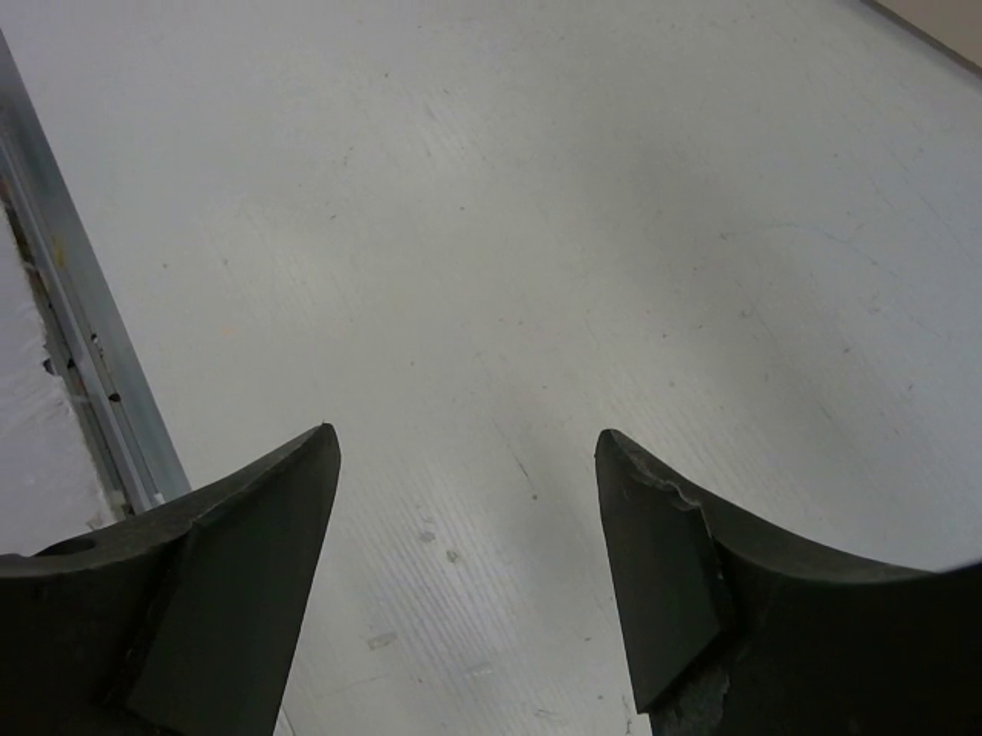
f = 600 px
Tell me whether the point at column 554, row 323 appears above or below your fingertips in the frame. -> Above.
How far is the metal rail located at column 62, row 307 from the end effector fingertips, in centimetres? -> 32.1 cm.
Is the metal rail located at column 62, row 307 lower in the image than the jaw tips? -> No.
